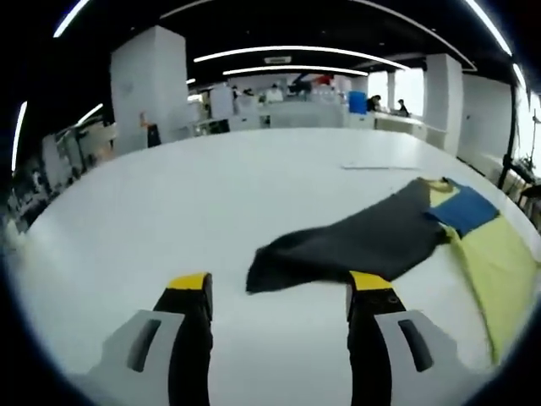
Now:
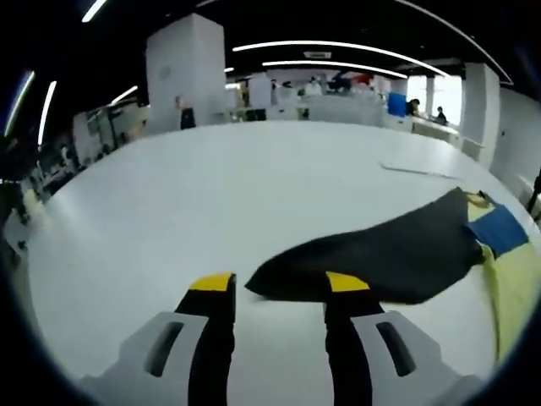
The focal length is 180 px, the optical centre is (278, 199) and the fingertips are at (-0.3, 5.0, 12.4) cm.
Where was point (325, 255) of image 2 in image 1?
[291, 249]
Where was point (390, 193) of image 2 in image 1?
[353, 190]
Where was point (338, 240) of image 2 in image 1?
[302, 235]
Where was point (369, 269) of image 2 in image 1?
[337, 258]
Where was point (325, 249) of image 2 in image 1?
[292, 244]
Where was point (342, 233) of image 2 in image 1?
[306, 229]
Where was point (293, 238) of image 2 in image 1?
[262, 237]
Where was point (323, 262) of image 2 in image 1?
[291, 255]
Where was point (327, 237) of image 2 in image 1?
[293, 233]
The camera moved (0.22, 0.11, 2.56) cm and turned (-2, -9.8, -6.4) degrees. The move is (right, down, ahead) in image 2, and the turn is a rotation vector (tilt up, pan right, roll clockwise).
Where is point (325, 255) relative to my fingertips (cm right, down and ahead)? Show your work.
Match in image 1: (291, 249)
Lens distortion: small
Without the rotation = (291, 249) rotated by (2, 9.8, 6.4) degrees = (317, 246)
Shift in y = 246 - 255 = -9 px, too small to triangulate
Estimated depth ≈ 16.6 cm
Right of the camera ≈ 4.7 cm
Down from the camera ≈ 5.4 cm
Offset = (right, down, depth) - fingertips = (4.7, 5.4, 16.6) - (-0.3, 5.0, 12.4) = (5.0, 0.4, 4.2) cm
If I closed now, would that point be between the fingertips? no
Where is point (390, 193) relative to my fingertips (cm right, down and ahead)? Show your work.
Match in image 1: (353, 190)
Lens distortion: too large to triangulate
Estimated depth ≈ 27.5 cm
Right of the camera ≈ 20.0 cm
Down from the camera ≈ -1.1 cm
Offset = (right, down, depth) - fingertips = (20.0, -1.1, 27.5) - (-0.3, 5.0, 12.4) = (20.3, -6.1, 15.1) cm
If I closed now, would that point be between the fingertips? no
